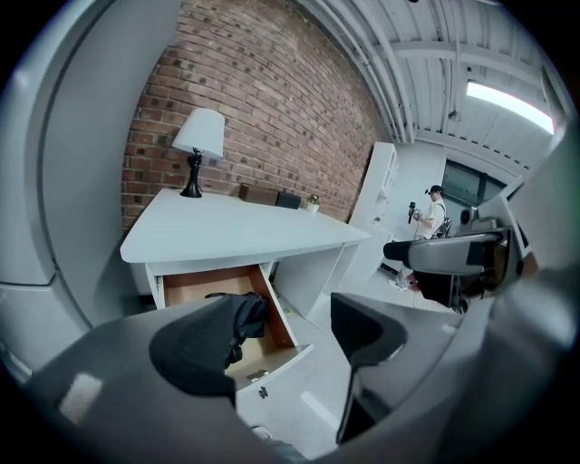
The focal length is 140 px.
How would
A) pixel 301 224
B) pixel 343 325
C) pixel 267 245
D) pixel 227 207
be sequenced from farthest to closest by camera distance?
1. pixel 301 224
2. pixel 227 207
3. pixel 267 245
4. pixel 343 325

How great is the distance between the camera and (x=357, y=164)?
5.118ft

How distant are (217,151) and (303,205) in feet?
2.83

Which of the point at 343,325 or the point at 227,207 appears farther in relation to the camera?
the point at 227,207

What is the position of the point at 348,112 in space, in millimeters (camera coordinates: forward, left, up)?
(1086, -619, 1215)

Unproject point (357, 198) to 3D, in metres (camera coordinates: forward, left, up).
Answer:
(1.938, -1.058, 0.482)

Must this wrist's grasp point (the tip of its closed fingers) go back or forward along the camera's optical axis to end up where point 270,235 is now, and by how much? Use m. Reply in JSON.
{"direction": "forward", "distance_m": 0.268}

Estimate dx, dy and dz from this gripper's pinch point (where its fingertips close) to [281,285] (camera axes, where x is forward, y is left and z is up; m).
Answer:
(1.049, 0.070, -0.431)

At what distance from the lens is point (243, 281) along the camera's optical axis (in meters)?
0.46

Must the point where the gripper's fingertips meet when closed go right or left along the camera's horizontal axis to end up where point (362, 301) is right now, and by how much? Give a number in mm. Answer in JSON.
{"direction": "right", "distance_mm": 34}

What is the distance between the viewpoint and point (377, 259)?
162.1 centimetres

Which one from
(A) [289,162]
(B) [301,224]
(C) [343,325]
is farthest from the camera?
(A) [289,162]

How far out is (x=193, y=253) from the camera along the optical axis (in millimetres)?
196

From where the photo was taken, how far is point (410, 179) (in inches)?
82.22

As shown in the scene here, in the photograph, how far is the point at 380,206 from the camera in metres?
2.14

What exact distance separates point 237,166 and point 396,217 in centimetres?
289.6

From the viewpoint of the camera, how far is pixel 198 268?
0.859 ft

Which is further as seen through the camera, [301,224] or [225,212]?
[301,224]

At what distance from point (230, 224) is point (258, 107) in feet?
2.45

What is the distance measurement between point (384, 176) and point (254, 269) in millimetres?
1951

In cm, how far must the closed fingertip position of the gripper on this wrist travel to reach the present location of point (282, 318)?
30.8

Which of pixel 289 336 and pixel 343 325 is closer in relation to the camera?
pixel 343 325

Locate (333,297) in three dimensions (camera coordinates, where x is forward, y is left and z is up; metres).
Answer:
(0.082, -0.030, -0.044)

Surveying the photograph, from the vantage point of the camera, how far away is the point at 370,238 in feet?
5.52

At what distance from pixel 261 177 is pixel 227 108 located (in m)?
0.45

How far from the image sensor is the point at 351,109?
109.2 centimetres

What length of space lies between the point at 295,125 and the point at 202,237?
98.1 centimetres
